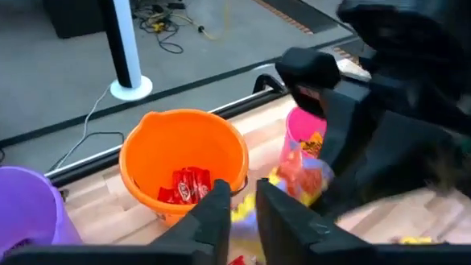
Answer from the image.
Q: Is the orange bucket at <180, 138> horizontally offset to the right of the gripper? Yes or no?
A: No.
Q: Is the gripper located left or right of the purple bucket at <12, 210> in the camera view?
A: Right.
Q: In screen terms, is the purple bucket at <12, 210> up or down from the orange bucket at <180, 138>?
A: Down.
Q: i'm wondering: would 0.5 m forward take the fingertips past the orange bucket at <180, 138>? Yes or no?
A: Yes.
